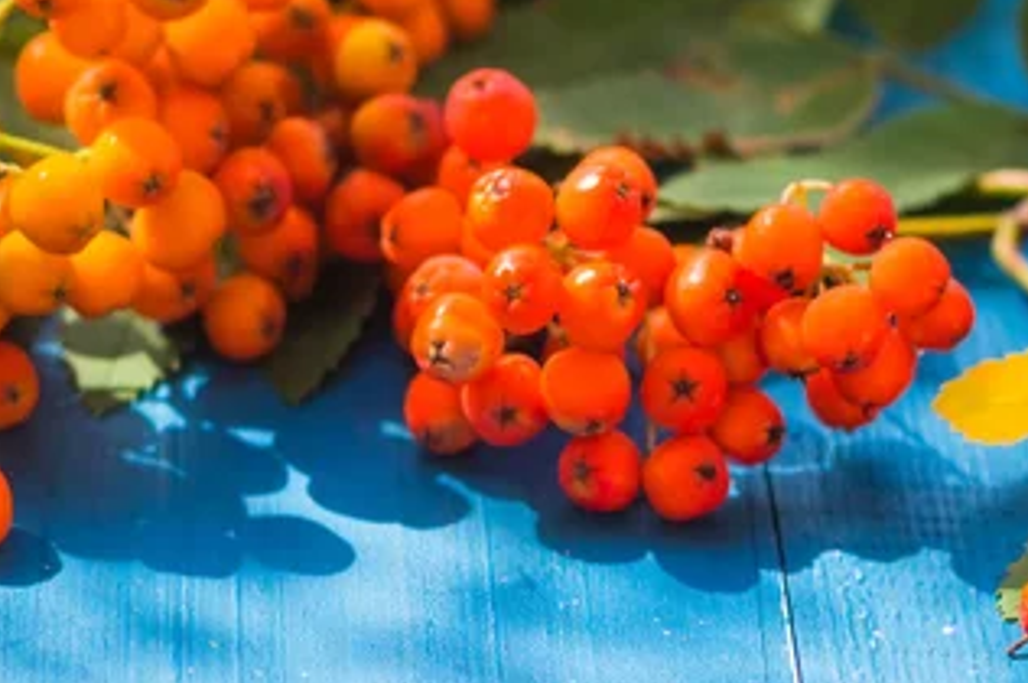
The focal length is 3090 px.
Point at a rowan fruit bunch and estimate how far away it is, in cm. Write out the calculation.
Location: (642, 310)
Endpoints: (395, 278), (954, 343)
Apparent size = sqrt((954 - 395)^2 + (343 - 278)^2) = 563 px
Real size ≈ 6.0 cm
Distance = focal length * real size / apparent size = 3090 * 6.0 / 563 = 32.9 cm
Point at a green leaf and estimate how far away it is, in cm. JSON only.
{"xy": [879, 157], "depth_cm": 37.8}
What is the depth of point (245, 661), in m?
0.32
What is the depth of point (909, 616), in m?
0.33
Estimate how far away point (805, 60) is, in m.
0.40
